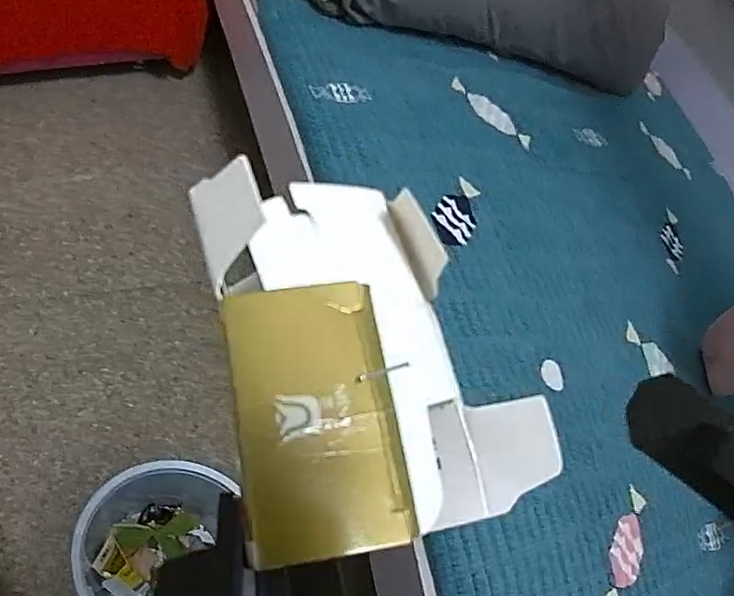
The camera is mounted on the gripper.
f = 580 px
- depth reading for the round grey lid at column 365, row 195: No round grey lid in view.
- distance camera to the speckled floor at column 48, row 256: 97.4 cm.
- pixel column 547, row 584 distance from viewpoint: 58.5 cm.
- the flattened gold-and-white carton at column 328, row 395 depth from viewpoint: 10.0 cm.
- distance from camera to pixel column 306, row 6: 92.0 cm.
